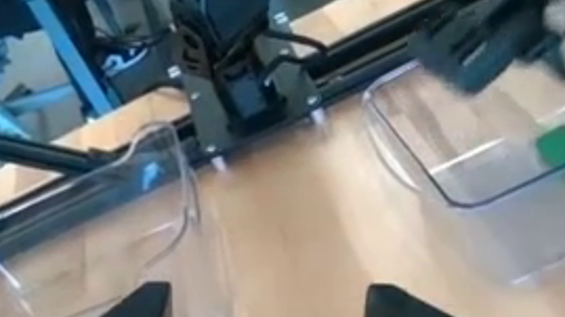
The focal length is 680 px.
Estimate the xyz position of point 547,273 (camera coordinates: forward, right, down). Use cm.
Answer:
(45.1, 16.8, 7.5)

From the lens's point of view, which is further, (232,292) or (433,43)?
(232,292)

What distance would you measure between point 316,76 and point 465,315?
0.319 m

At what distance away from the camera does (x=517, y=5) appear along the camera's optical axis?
14.85 inches

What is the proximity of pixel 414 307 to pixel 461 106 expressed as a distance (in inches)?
20.66

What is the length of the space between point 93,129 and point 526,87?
0.467m

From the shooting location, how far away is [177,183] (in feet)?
2.138

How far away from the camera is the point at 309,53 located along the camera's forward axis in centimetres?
72.4

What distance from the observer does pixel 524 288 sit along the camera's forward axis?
0.449 meters

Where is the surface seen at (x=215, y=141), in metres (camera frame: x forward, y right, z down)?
(0.656, -0.067, -0.016)

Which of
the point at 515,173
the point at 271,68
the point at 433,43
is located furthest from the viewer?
the point at 271,68

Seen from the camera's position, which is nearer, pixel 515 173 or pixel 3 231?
pixel 515 173

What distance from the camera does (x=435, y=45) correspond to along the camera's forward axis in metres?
0.385

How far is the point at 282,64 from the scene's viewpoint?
685 millimetres

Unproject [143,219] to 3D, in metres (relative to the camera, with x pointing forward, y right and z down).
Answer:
(0.633, -0.134, 0.058)

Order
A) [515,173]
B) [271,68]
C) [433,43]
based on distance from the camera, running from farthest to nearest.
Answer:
1. [271,68]
2. [515,173]
3. [433,43]

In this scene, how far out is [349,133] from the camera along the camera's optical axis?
0.627 meters

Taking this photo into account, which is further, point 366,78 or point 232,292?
point 366,78

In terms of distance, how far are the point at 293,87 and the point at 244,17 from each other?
0.085 meters

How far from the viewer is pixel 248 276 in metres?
0.537

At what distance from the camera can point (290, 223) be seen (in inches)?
22.29

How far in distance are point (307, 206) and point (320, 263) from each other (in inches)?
2.61

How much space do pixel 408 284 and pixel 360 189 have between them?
0.362 ft
